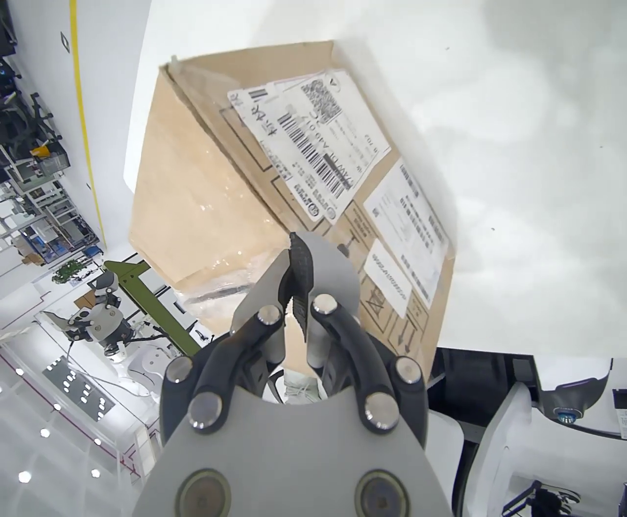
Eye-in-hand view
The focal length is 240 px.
Q: The surface at (x=95, y=433) and the white labels at (x=303, y=147): which is further from the camera?
A: The surface at (x=95, y=433)
Q: Which is at a greater distance from the camera, the surface at (x=371, y=378) or the surface at (x=60, y=203)?
A: The surface at (x=60, y=203)
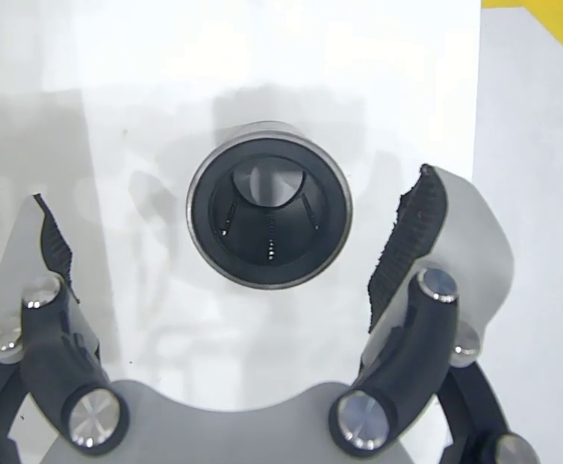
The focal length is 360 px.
Q: The linear bearing at (x=268, y=243) and the surface at (x=125, y=309): which is further from the camera?
A: The surface at (x=125, y=309)
Q: Which is at a greater distance from the camera, the surface at (x=418, y=365) or the surface at (x=316, y=3)?
A: The surface at (x=316, y=3)
